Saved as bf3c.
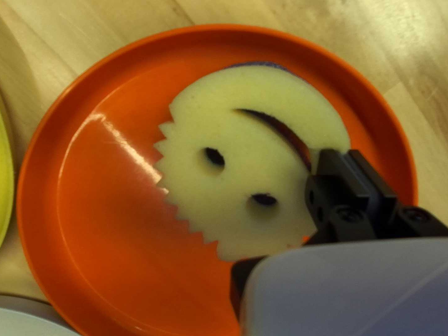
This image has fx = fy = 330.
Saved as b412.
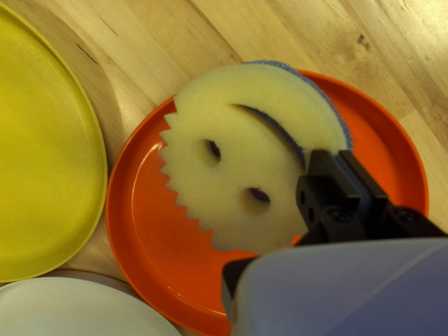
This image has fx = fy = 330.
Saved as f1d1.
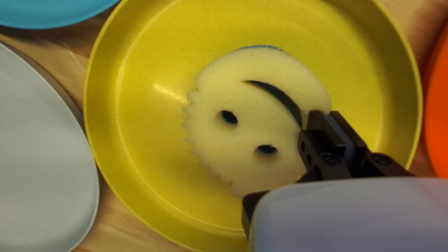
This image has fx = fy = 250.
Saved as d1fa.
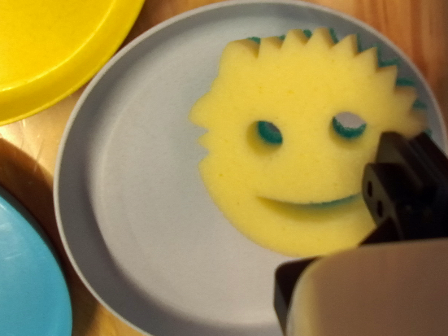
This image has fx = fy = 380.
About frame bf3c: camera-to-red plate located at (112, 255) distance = 23.8 cm.
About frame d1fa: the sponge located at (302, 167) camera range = 15.8 cm.
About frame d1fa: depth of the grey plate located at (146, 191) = 25.5 cm.
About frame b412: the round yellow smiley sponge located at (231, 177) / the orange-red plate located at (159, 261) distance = 16.2 cm.
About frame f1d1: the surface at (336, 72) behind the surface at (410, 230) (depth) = 12.5 cm.
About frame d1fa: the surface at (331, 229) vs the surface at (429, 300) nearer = The surface at (429, 300).
